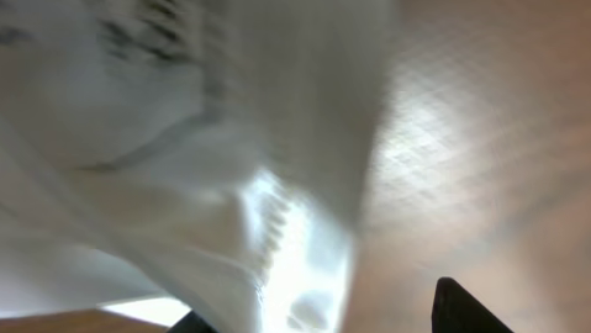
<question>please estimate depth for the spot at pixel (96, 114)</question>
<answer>11.3 cm</answer>
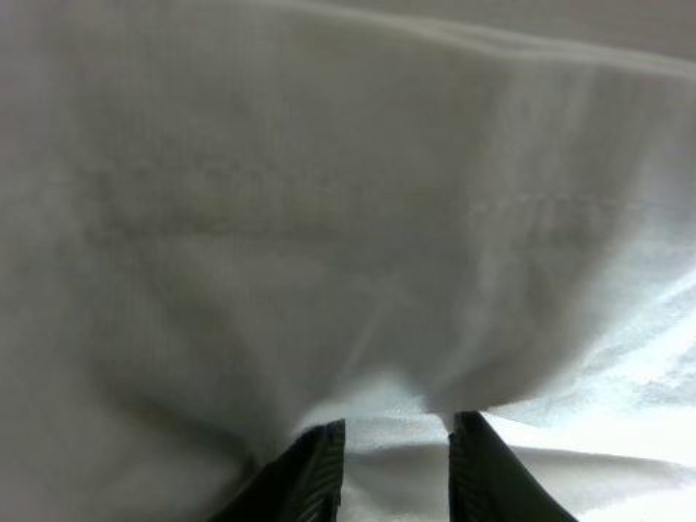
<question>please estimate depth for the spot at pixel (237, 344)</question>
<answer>9.4 cm</answer>
